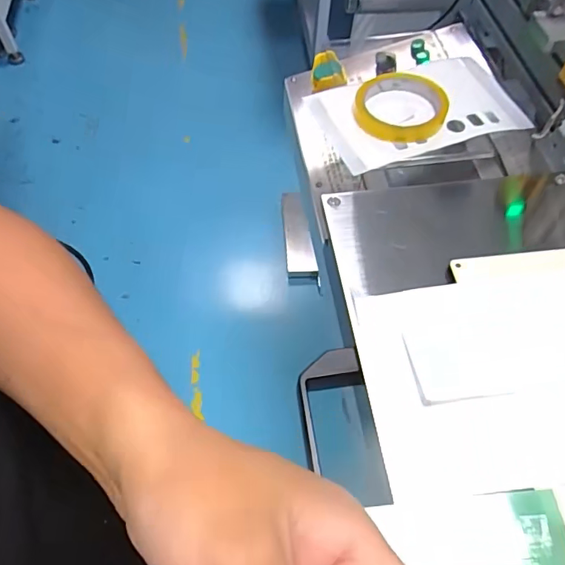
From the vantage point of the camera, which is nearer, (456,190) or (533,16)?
(533,16)

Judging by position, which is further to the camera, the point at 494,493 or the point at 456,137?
the point at 456,137

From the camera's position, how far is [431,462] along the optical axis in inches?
10.21

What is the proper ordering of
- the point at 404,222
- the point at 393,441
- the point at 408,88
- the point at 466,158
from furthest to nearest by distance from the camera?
the point at 404,222, the point at 408,88, the point at 466,158, the point at 393,441

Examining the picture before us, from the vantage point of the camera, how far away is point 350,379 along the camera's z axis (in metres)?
0.31

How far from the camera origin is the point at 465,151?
0.50 metres

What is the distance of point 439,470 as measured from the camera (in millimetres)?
257

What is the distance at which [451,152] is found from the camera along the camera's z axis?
50.8 centimetres

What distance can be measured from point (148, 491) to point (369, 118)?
462 millimetres

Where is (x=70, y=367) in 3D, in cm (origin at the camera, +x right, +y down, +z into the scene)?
(-9.8, 3.9, 21.3)

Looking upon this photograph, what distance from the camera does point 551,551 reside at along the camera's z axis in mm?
227

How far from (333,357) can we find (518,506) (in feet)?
0.40

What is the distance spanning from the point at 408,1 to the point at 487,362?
5.710ft

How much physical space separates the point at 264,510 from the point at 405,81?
1.724 feet

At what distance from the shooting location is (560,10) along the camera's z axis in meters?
0.58

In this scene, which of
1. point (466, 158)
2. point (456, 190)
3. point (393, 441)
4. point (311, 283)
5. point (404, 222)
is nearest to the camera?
point (393, 441)

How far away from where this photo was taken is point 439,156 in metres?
0.50

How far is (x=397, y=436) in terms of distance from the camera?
27.0 cm

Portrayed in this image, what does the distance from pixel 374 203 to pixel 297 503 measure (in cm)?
65.1

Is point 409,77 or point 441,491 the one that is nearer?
point 441,491

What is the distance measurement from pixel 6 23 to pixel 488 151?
2.38 m

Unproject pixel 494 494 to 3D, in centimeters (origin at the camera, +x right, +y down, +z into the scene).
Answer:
(10.8, 10.9, 24.5)

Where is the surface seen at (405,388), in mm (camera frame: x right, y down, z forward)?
(70, 61, 274)
